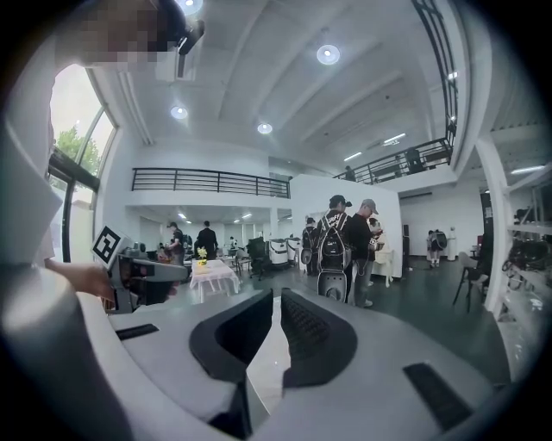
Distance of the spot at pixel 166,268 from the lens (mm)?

178 millimeters

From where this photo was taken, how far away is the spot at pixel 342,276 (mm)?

1240 millimeters

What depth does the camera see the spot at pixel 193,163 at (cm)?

389.0 centimeters

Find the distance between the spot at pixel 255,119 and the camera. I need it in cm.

443.2 centimeters

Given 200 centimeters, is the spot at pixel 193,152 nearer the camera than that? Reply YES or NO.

NO

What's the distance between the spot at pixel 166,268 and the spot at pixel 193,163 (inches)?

201.7 inches

